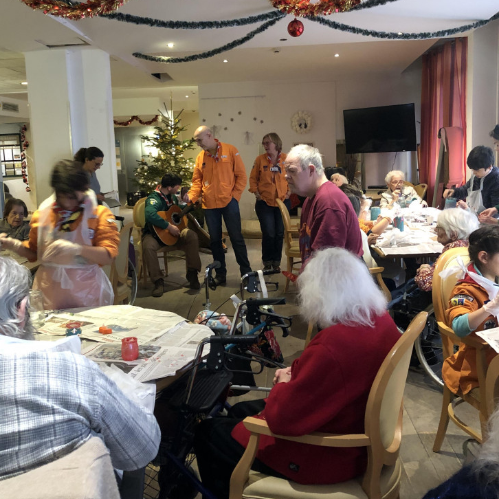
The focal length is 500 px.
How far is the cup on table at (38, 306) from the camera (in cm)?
254.5
